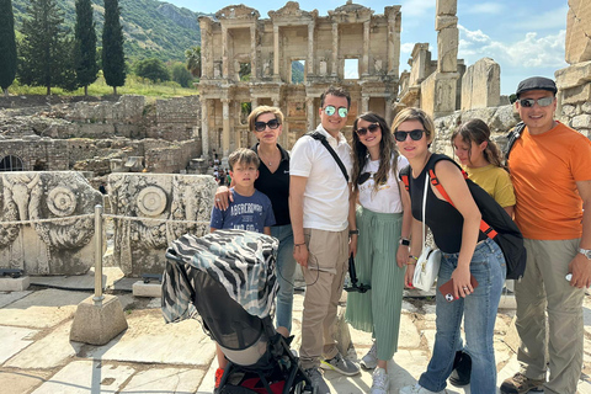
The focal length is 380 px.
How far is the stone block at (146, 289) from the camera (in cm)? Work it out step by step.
Edge pixels: (131, 288), (161, 289)
Real size ~ 31.8 cm
Apparent size = sqrt((161 - 131)**2 + (289 - 288)**2) = 30 px
Depth = focal length * real size / apparent size = 380 * 31.8 / 30 = 402.8 cm
